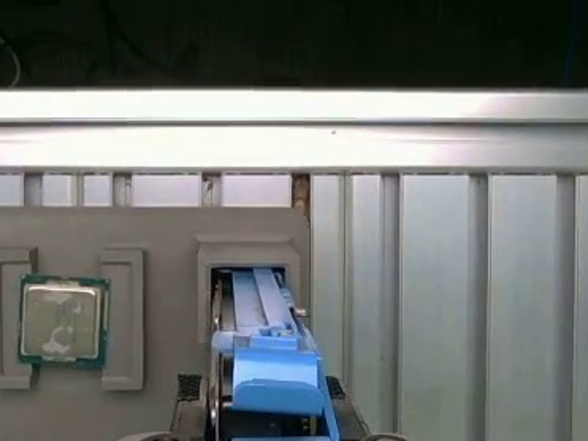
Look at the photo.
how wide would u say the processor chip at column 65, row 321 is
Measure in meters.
0.036
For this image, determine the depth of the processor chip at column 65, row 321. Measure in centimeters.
25.9
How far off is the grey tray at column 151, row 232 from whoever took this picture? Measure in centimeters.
27.1
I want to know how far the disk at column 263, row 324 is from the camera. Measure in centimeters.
17.2
